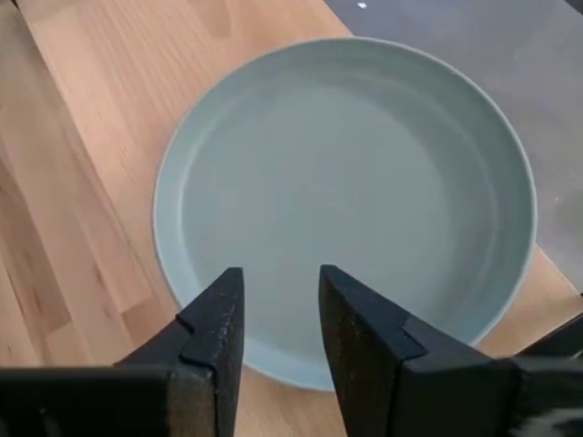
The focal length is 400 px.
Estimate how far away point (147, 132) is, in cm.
26.8
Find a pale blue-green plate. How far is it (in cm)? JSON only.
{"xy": [348, 189], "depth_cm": 22.3}
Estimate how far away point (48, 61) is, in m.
0.299
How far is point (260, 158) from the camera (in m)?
0.234
